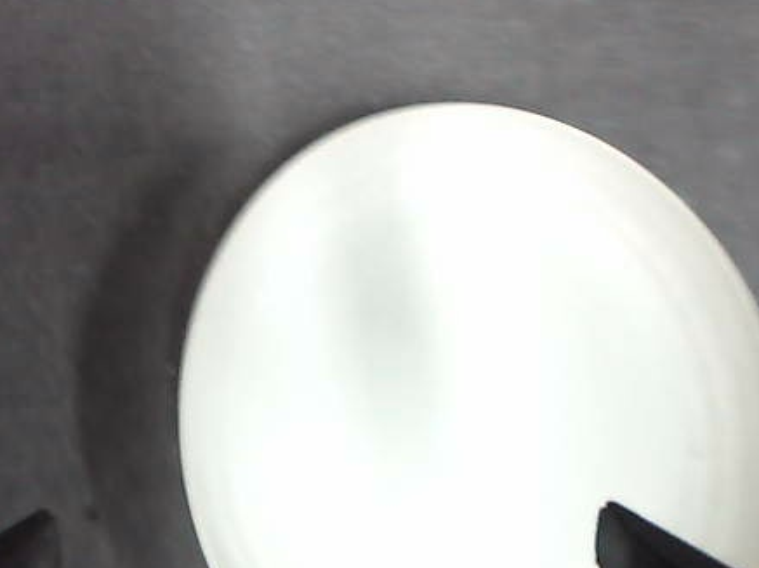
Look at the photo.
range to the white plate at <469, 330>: 10.6 inches
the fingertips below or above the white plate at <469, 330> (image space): below
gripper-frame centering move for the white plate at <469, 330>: right 1.8 inches, down 0.8 inches
